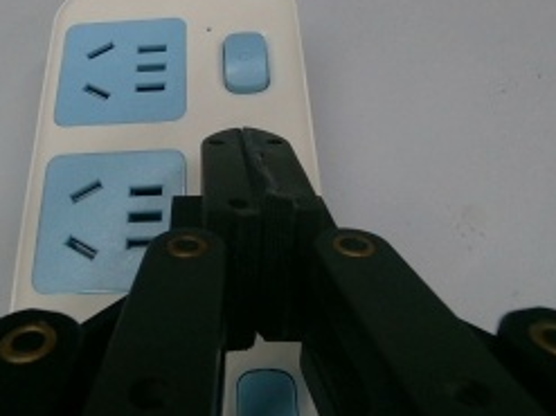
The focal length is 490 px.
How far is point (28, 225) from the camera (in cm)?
11.4
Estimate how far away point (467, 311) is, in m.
0.125
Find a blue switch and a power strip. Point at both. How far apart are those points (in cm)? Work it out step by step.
Blue switch: at (244, 43), depth ≈ 13.0 cm
Power strip: at (176, 66), depth ≈ 13.0 cm
Difference across the image ≈ 1.9 cm
Depth difference = 13.0 - 13.0 = 0.0 cm
Straight-line distance = √(difference across the image² + depth difference²) = √(1.9² + 0.0²) = 1.9 cm
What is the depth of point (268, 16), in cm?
13.6
